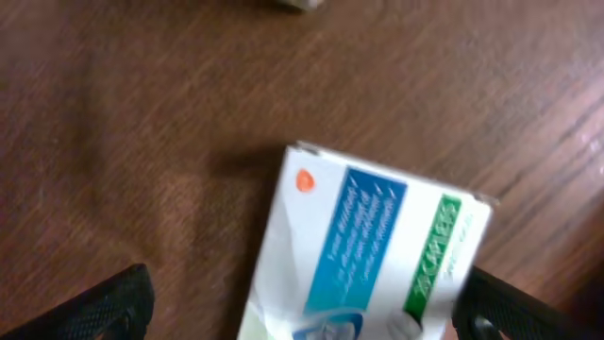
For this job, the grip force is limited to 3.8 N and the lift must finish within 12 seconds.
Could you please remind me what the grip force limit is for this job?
3.8 N
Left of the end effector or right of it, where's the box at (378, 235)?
right
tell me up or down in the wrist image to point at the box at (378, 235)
up
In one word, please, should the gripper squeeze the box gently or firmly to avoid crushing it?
Gently
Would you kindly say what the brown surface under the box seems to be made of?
It seems to be made of wood, or something with a wood-grain finish.
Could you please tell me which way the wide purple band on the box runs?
The wide band is blue, running lengthwise.
